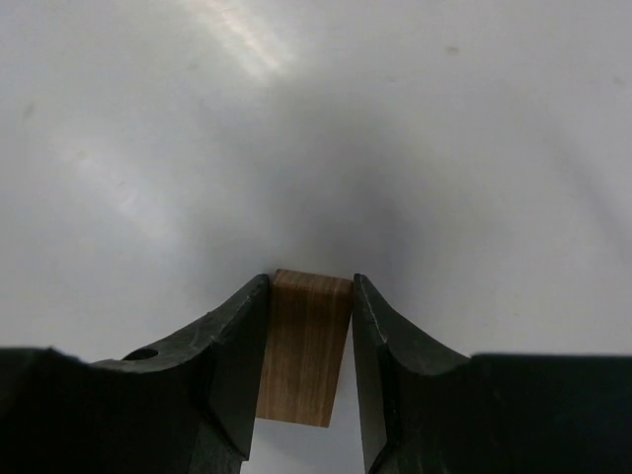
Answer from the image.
**Question:** Depth estimate for the spot at column 589, row 184, please. No need to be exact. Write numbers in words.
**Answer:** fifteen centimetres

**Question:** What's the distance to the spot at column 106, row 214 from the camera position? No need to be exact. Write numbers in words.
**Answer:** fourteen centimetres

**Question:** Between the spot at column 106, row 214 and the spot at column 563, row 209, how far is it? No need to be exact. Write numbers in words.
**Answer:** eighteen centimetres

**Question:** Say the depth of the spot at column 563, row 209. No need to be exact. Write numbers in words.
**Answer:** fifteen centimetres

**Question:** What is the distance between the camera and the spot at column 276, row 350? No need to be exact. Write numbers in words.
**Answer:** fourteen centimetres

**Question:** Tell me how far into the scene the spot at column 82, row 137 sits, measured from the camera. No need to be exact. Write numbers in words.
**Answer:** thirteen centimetres

**Question:** Range to the spot at column 168, row 250? No need to be exact. Write numbers in words.
**Answer:** fourteen centimetres

**Question:** How far is the spot at column 589, row 184 to the spot at column 432, row 212? No need to be exact. Write numbers in words.
**Answer:** six centimetres

